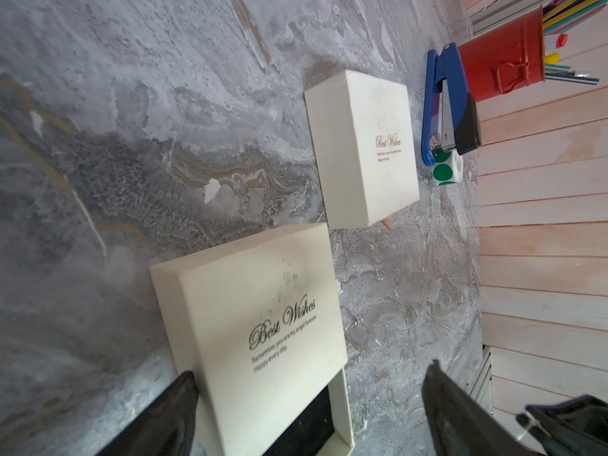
Query: Is the spot at (453,228) more in the foreground than the spot at (233,78)? Return a boolean.
Result: False
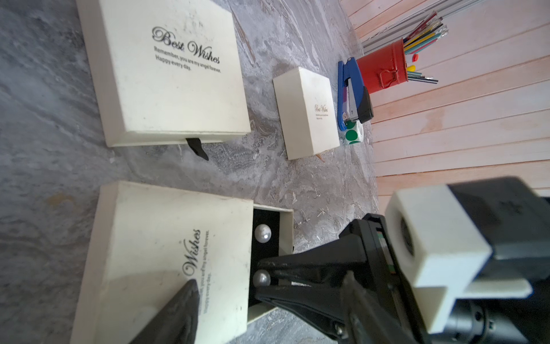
Query: Is the spot at (257,198) more in the foreground than the spot at (234,302)? Return a boolean.
Result: False
